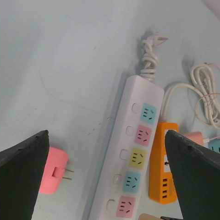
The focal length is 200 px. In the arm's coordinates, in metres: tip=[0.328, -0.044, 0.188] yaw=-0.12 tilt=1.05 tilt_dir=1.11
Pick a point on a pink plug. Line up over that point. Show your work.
Pink plug: at (52, 170)
Where the gripper would land: (48, 131)
Gap right in the image ≈ 0.004 m
Gap up in the image ≈ -0.057 m
Image right, in the arm's axes = (cos(yaw), sin(yaw)) = (cos(-0.12), sin(-0.12)) = (0.993, -0.120)
Image up, in the arm's axes = (-sin(yaw), cos(yaw)) = (0.120, 0.993)
Move = gap right * image right + gap up * image up = 0.004 * (0.993, -0.120) + (-0.057) * (0.120, 0.993) = (-0.003, -0.057) m
Goal = tip + move = (0.328, -0.044) + (-0.003, -0.057) = (0.325, -0.101) m
Distance to move = sqrt((-0.003)^2 + (-0.057)^2) = 0.057 m
Already lined up (within 0.02 m)? 0.057 >= 0.02, so no
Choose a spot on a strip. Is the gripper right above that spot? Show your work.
Strip: at (135, 151)
Where the gripper would land: (48, 131)
Gap right in the image ≈ 0.144 m
Gap up in the image ≈ -0.036 m
Image right, in the arm's axes = (cos(yaw), sin(yaw)) = (cos(-0.12), sin(-0.12)) = (0.993, -0.120)
Image up, in the arm's axes = (-sin(yaw), cos(yaw)) = (0.120, 0.993)
Move = gap right * image right + gap up * image up = 0.144 * (0.993, -0.120) + (-0.036) * (0.120, 0.993) = (0.139, -0.053) m
Goal = tip + move = (0.328, -0.044) + (0.139, -0.053) = (0.467, -0.097) m
Distance to move = sqrt(0.139^2 + (-0.053)^2) = 0.149 m
Lined up (within 0.02 m)? 0.149 >= 0.02, so no
